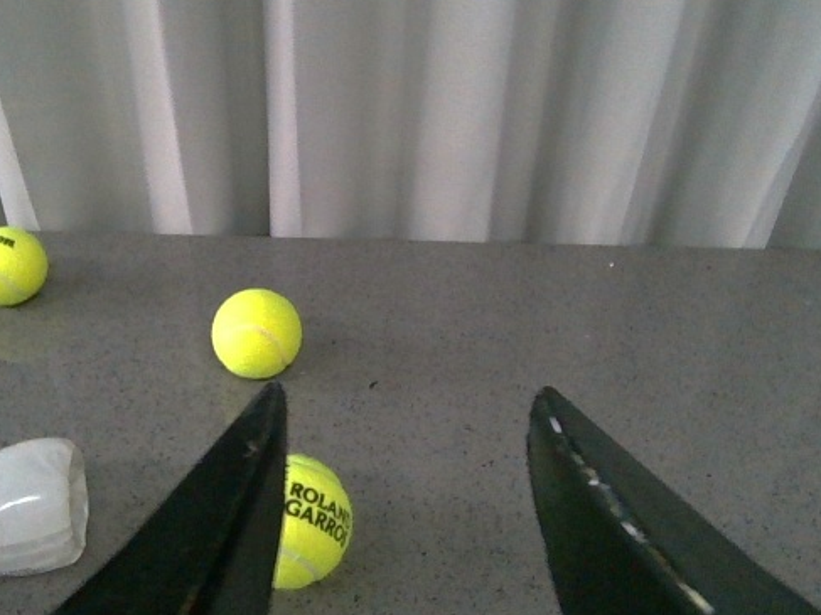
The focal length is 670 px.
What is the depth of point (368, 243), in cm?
70.9
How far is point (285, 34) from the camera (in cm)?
59.7
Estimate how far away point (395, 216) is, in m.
0.749
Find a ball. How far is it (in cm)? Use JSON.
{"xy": [257, 324], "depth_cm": 48.7}
